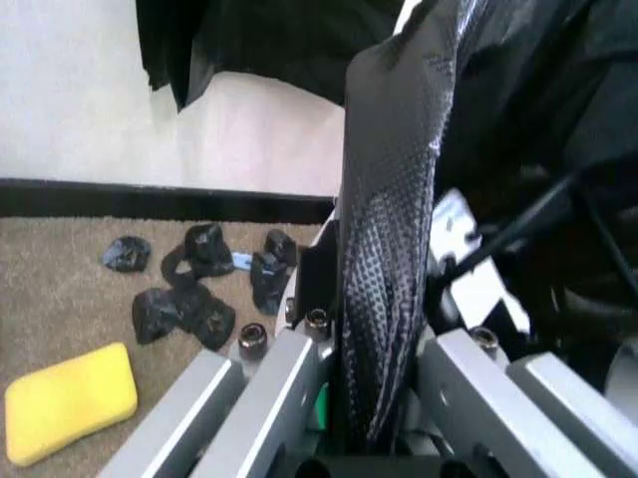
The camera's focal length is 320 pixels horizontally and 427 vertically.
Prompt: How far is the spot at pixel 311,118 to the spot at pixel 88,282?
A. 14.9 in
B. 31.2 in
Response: A

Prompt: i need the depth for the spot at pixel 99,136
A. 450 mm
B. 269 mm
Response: A

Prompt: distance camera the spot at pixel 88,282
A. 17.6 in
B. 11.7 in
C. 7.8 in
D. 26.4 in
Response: A

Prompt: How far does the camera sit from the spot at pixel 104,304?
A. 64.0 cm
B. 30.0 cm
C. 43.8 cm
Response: C

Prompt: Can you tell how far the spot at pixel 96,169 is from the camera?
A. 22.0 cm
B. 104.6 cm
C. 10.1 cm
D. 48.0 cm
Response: D

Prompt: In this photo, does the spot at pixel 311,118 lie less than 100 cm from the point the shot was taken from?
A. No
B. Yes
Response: B

